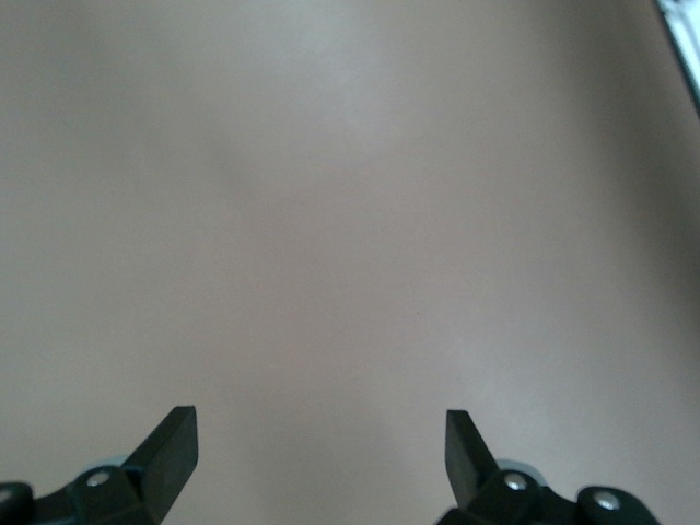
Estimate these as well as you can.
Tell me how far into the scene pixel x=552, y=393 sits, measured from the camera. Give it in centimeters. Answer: 47.7
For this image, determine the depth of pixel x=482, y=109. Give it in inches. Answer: 17.7
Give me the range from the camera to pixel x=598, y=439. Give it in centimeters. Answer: 48.2
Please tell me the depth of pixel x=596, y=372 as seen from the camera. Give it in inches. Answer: 18.7
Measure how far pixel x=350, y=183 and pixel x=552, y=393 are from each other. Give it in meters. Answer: 0.328
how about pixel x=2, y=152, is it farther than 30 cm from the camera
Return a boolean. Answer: True
